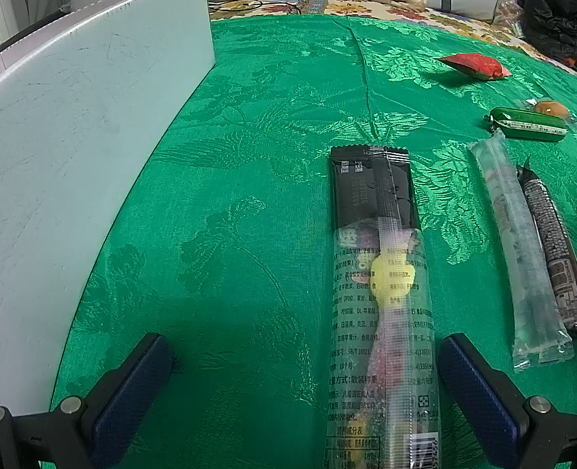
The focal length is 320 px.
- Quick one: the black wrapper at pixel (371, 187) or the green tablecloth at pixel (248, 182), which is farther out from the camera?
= green tablecloth
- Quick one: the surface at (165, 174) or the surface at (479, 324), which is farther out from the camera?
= surface at (165, 174)
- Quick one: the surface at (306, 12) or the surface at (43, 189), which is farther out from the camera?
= surface at (306, 12)
